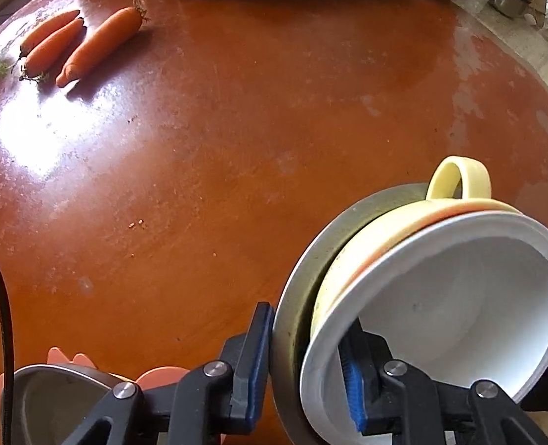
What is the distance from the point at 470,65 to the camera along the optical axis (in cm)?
23.2

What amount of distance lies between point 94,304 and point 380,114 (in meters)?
0.233

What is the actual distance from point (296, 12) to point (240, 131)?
159 millimetres

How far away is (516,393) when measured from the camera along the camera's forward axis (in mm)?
85

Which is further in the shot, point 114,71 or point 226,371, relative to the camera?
point 114,71

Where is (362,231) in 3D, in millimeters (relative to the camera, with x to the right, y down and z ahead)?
(30, 3, 98)

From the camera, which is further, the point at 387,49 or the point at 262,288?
the point at 387,49

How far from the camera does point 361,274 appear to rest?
76mm

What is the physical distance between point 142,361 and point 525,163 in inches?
12.87

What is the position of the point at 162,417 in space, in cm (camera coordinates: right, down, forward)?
(-3.2, 5.2, 6.6)

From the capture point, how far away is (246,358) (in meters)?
0.084

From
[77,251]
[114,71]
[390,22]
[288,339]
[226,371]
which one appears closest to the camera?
[226,371]

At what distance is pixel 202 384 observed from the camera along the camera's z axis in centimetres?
7.3

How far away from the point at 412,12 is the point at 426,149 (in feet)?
0.672

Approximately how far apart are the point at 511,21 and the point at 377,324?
52.0 cm

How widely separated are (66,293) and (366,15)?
355 millimetres

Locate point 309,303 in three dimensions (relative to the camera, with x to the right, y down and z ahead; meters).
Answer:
(0.012, 0.028, 0.100)

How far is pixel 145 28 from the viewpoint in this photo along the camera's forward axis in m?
0.241

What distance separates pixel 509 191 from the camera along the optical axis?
0.609 feet

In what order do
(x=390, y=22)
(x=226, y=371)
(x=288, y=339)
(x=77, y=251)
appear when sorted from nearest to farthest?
(x=226, y=371) < (x=288, y=339) < (x=77, y=251) < (x=390, y=22)

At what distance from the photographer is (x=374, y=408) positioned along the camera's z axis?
2.54 inches

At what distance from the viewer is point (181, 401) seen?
0.066 m

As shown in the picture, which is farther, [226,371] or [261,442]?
[261,442]
